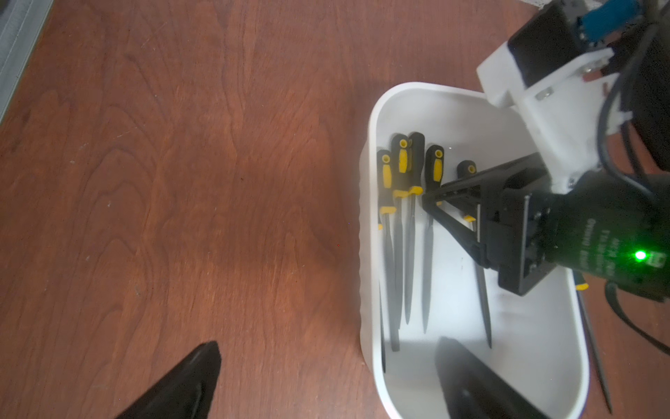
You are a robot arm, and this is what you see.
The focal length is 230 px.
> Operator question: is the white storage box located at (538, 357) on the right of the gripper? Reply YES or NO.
YES
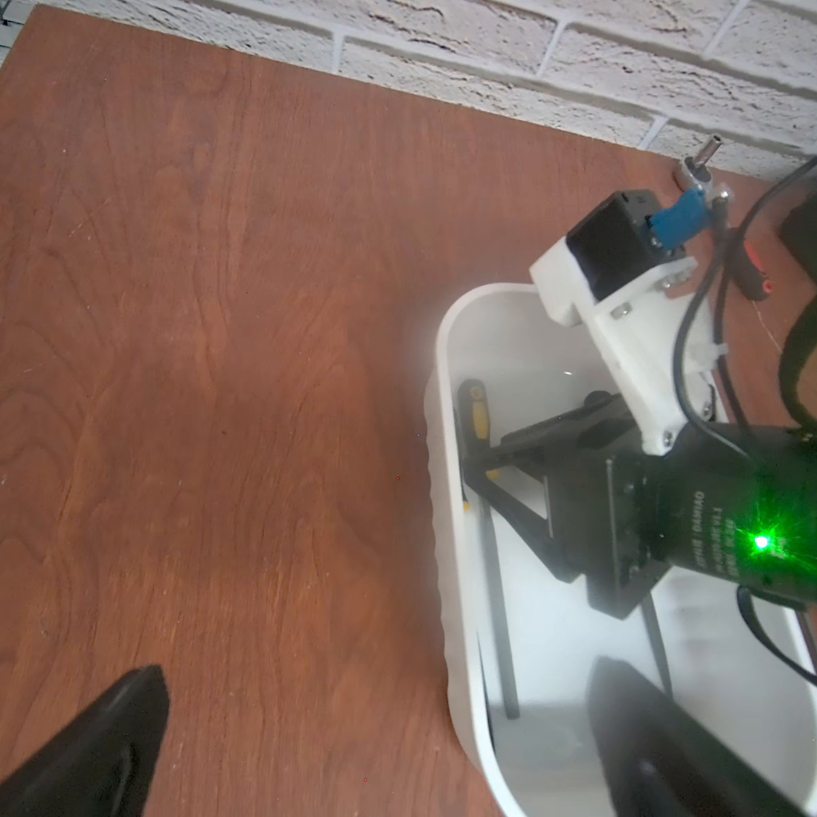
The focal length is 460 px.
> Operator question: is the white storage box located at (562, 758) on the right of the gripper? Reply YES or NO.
YES
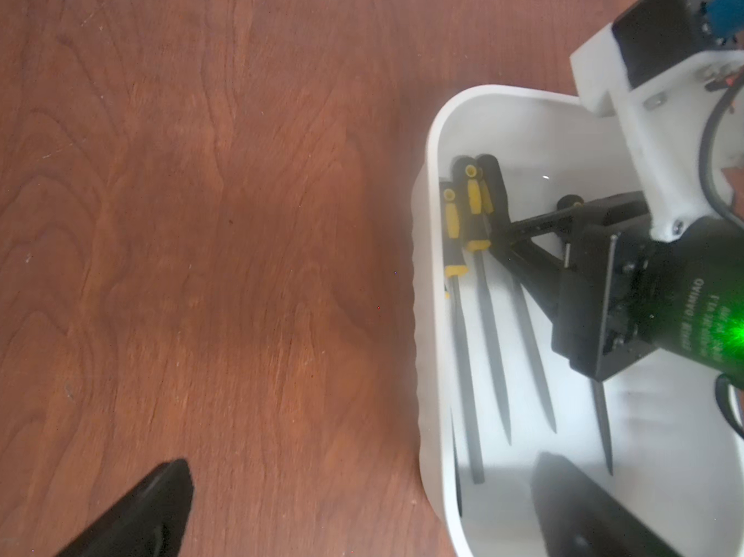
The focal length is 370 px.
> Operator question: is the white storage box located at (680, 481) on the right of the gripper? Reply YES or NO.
YES
